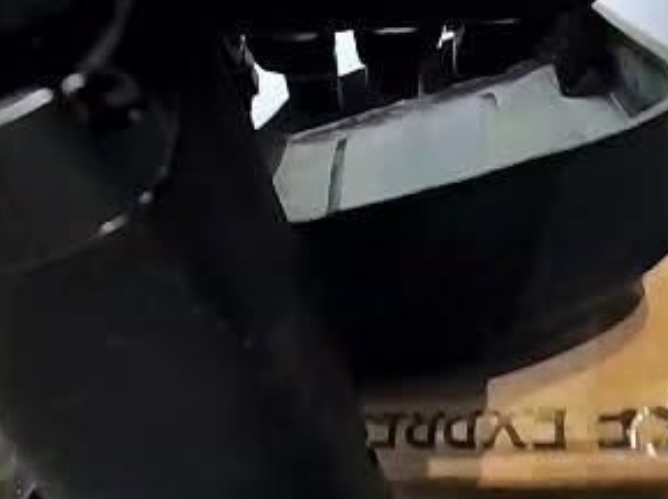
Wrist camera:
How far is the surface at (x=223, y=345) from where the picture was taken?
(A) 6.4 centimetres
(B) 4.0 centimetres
A
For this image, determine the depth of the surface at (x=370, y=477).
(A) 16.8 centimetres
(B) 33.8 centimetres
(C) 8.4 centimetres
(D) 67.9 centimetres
C
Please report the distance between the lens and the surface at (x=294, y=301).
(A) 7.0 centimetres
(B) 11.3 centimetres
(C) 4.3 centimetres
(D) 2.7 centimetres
A
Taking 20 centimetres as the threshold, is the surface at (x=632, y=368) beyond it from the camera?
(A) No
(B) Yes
A
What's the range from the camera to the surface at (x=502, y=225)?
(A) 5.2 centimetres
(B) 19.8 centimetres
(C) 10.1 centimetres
C
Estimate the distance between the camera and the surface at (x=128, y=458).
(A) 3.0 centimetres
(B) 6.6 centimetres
B
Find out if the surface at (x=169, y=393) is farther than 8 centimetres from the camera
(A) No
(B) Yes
A
